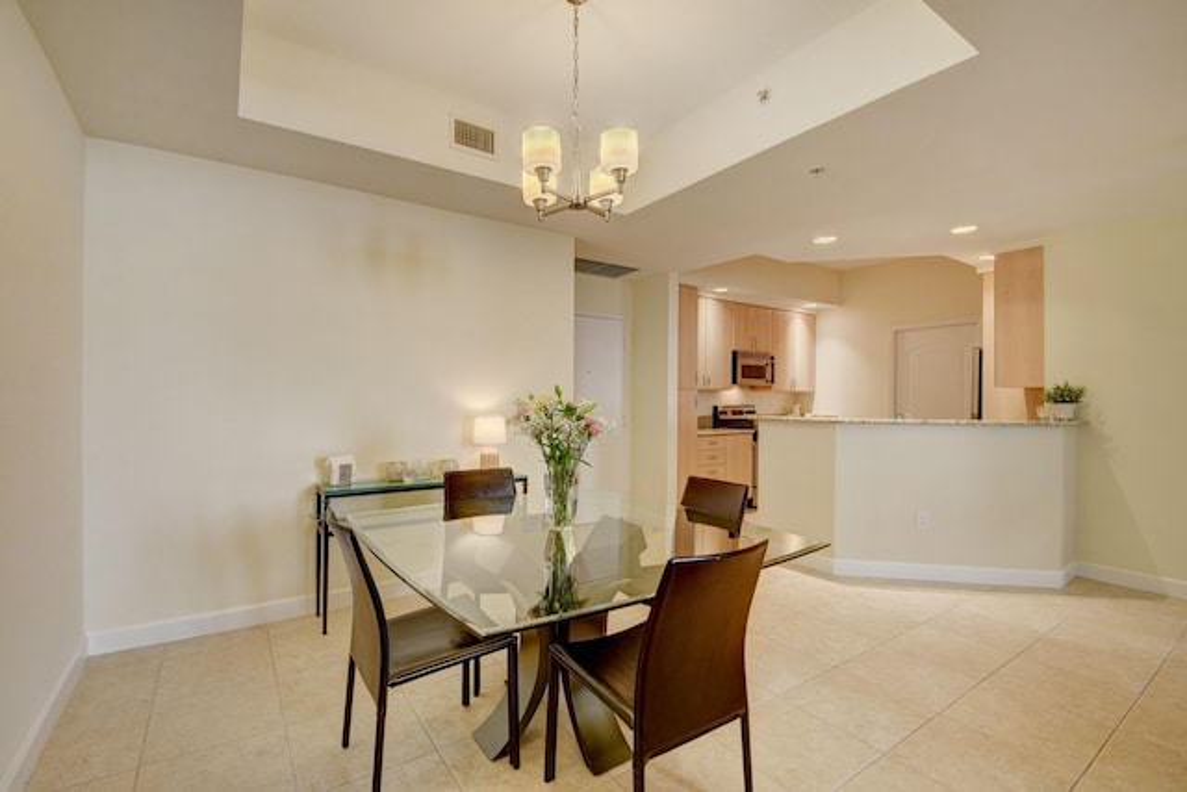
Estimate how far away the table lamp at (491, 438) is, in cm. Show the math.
Edge pixels: (489, 414), (489, 468)
True size ≈ 35.3 cm
Apparent size = 468 - 414 = 54 px
Focal length ≈ 540 px
Depth = focal length × true size / apparent size = 540 × 35.3 / 54 = 353.0 cm
